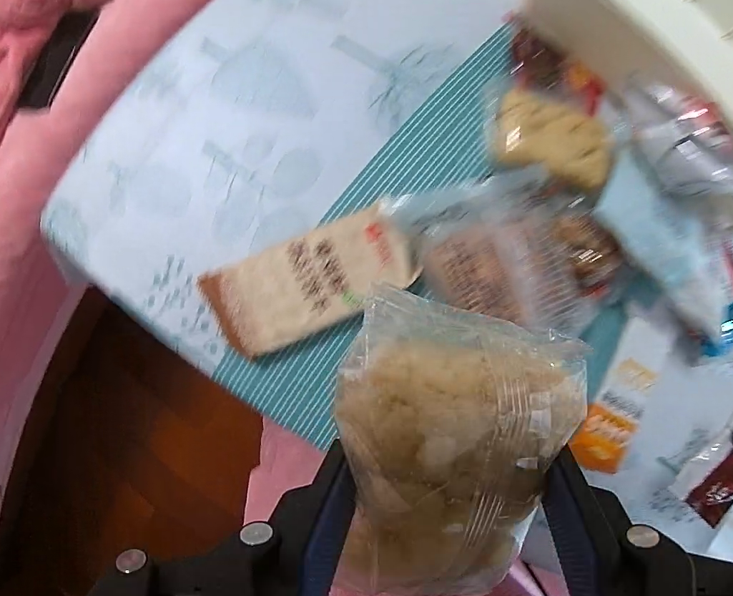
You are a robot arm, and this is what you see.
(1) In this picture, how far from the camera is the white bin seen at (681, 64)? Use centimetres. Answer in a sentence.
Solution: It's 21.0cm away.
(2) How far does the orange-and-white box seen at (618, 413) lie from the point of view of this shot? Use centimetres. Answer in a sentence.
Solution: It's 27.2cm away.
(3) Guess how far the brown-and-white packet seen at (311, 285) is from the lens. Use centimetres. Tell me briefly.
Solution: Looks like 27.0cm.
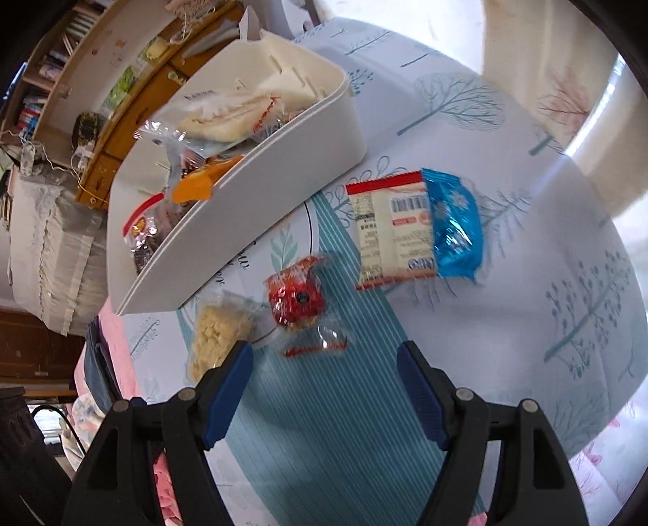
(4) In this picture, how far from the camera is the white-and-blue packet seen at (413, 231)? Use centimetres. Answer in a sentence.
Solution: It's 16.3cm away.
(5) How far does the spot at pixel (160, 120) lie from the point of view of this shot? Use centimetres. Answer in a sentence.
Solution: It's 17.8cm away.
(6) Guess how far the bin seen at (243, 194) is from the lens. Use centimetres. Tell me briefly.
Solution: Looks like 16.0cm.
